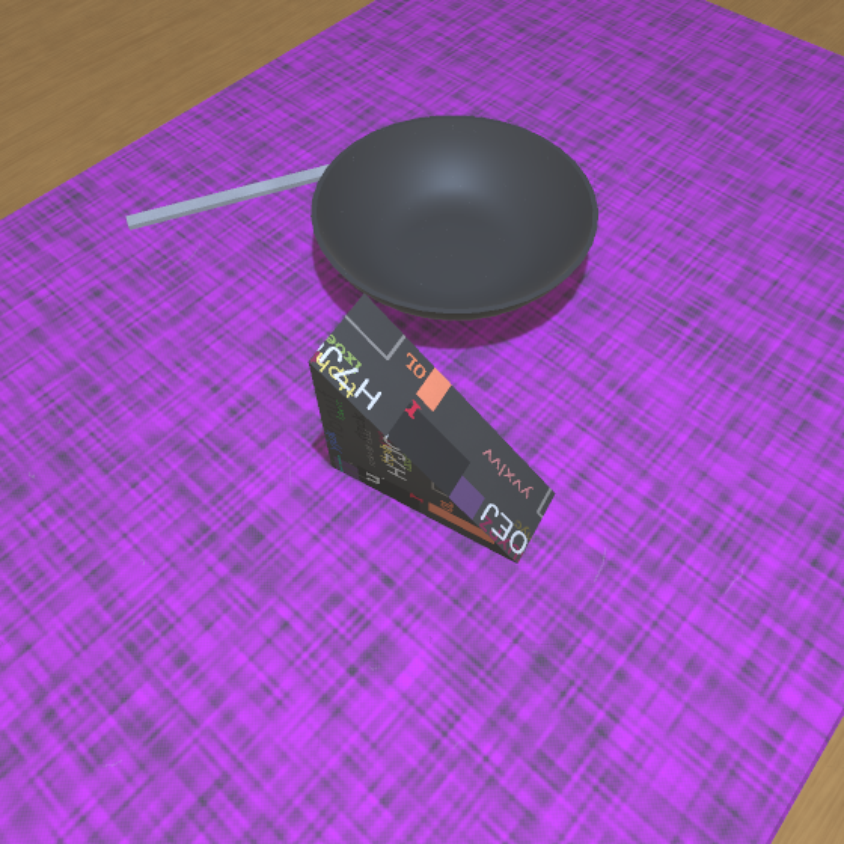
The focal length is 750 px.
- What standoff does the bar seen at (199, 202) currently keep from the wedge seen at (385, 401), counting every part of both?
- approximately 7.0 in
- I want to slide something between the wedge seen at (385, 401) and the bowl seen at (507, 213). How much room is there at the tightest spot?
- approximately 1.4 in
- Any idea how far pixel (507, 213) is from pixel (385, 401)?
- approximately 7.8 in
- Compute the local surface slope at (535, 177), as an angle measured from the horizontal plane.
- approximately 51 deg
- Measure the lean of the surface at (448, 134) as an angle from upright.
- approximately 30 deg
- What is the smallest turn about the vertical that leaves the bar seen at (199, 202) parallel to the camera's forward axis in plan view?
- approximately 69 deg
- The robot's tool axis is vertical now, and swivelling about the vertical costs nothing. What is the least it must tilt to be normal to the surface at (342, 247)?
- approximately 50 deg
